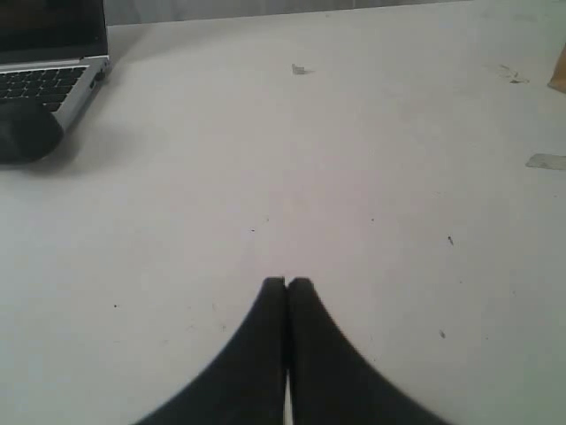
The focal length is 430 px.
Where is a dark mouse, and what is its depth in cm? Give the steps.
Pixel: (26, 137)
Edge pixels: (31, 99), (31, 161)
Size in pixels = 161 - 99 = 62 px
True size ≈ 5.6 cm
Depth = focal length · true size / size in pixels = 430 · 5.6 / 62 = 38.8 cm
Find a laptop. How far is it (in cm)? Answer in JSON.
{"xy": [49, 74], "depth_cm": 51.1}
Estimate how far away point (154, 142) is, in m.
0.426
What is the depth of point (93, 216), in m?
0.353
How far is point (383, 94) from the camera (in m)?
0.468
